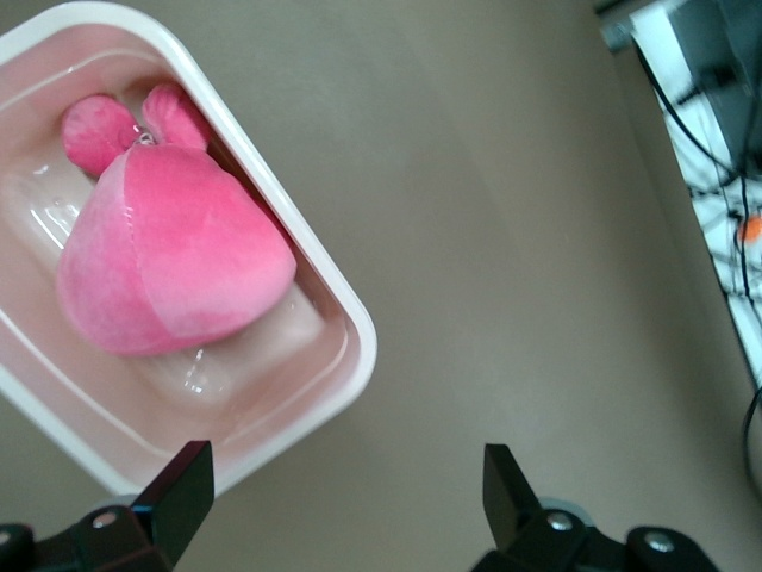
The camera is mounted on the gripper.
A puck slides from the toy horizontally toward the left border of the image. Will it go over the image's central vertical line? no
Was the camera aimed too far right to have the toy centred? yes
